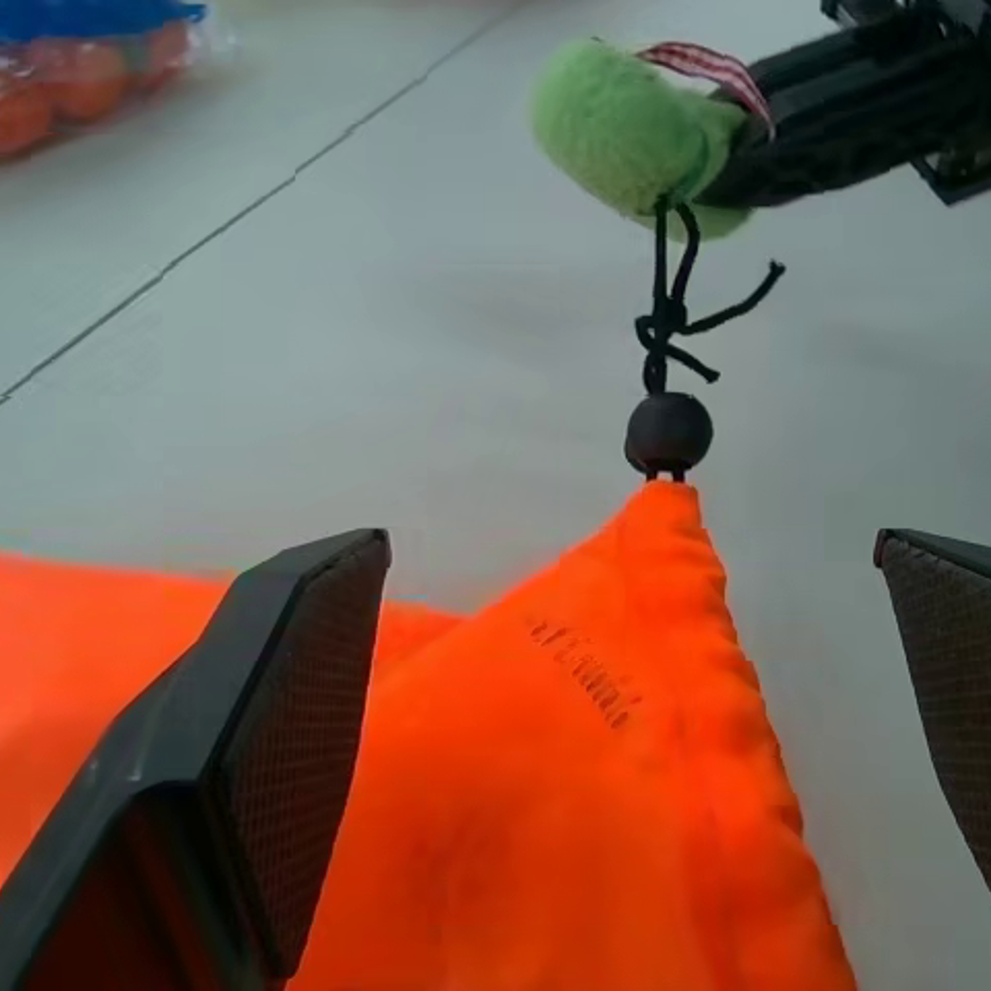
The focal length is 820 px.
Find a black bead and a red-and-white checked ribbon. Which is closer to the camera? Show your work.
Black bead: pixel (672, 432), depth ≈ 15.6 cm
Red-and-white checked ribbon: pixel (736, 77), depth ≈ 17.8 cm
Comparison: 15.6 < 17.8
Closer: black bead
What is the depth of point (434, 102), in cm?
37.2
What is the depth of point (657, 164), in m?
0.167
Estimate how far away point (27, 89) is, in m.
0.315
